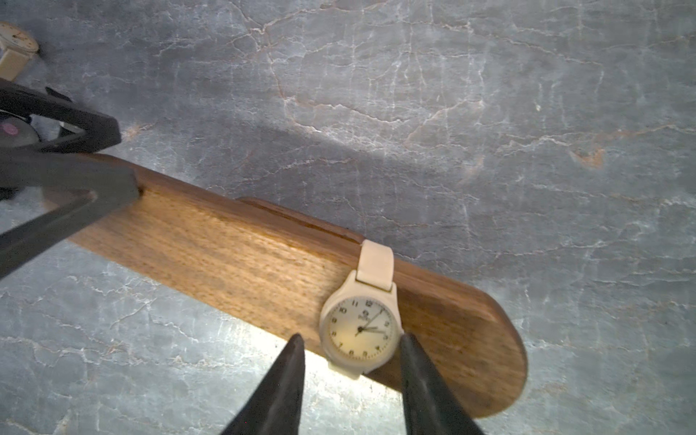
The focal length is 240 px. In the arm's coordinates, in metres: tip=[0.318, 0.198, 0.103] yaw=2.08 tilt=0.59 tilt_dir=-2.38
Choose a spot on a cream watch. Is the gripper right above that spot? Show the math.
Cream watch: at (359, 327)
Going straight down, the gripper lands at: (351, 350)
Offset right in the image ≈ 0.004 m
Offset up in the image ≈ 0.010 m
Image right, in the arm's axes = (cos(yaw), sin(yaw)) = (cos(2.08), sin(2.08)) = (-0.487, 0.873)
Image up, in the arm's axes = (-sin(yaw), cos(yaw)) = (-0.873, -0.487)
Move = offset right × image right + offset up × image up = 0.004 × (-0.487, 0.873) + 0.010 × (-0.873, -0.487) = (-0.011, -0.001) m
New position = tip + move = (0.318, 0.198) + (-0.011, -0.001) = (0.307, 0.197) m
Distance to move = √((-0.011)² + (-0.001)²) = 0.011 m
Lined up (within 0.02 m)? 0.011 < 0.02, so yes
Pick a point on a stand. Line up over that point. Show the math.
Stand: at (241, 260)
Going straight down, the gripper lands at: (351, 350)
Offset right in the image ≈ -0.048 m
Offset up in the image ≈ 0.030 m
Image right, in the arm's axes = (cos(yaw), sin(yaw)) = (cos(2.08), sin(2.08)) = (-0.487, 0.873)
Image up, in the arm's axes = (-sin(yaw), cos(yaw)) = (-0.873, -0.487)
Move = offset right × image right + offset up × image up = -0.048 × (-0.487, 0.873) + 0.030 × (-0.873, -0.487) = (-0.003, -0.057) m
New position = tip + move = (0.318, 0.198) + (-0.003, -0.057) = (0.315, 0.141) m
Distance to move = √((-0.003)² + (-0.057)²) = 0.057 m
Already lined up (within 0.02 m)? 0.057 ≥ 0.02, so no
